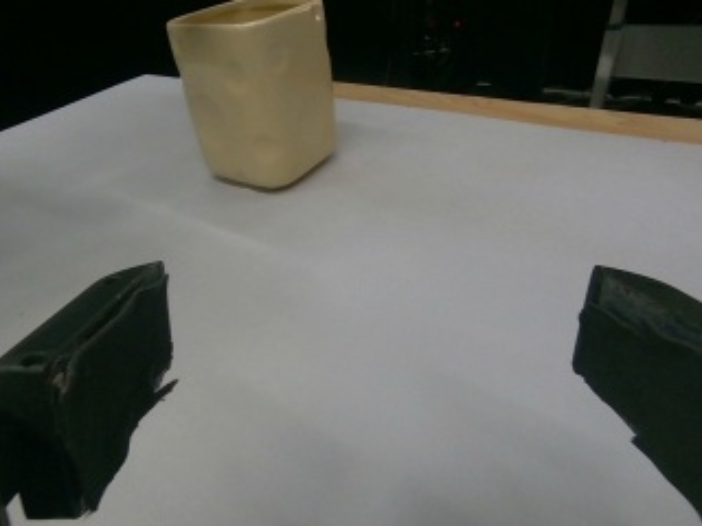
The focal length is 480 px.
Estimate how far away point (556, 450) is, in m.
0.166
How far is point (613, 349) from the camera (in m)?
0.081
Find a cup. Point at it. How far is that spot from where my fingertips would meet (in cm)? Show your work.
Where the fingertips would meet: pixel (362, 290), depth ≈ 11.2 cm
Cup: pixel (255, 93), depth ≈ 29.1 cm
Ahead = object depth - fingertip depth = 29.1 - 11.2 = 17.9 cm
Right of the fingertips ≈ -5.1 cm
Down from the fingertips ≈ -11.0 cm
Straight-line distance = √(ahead² + right² + down²) = √(17.9² + (-5.1)² + (-11.0)²) = 21.6 cm
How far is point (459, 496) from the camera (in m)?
0.158
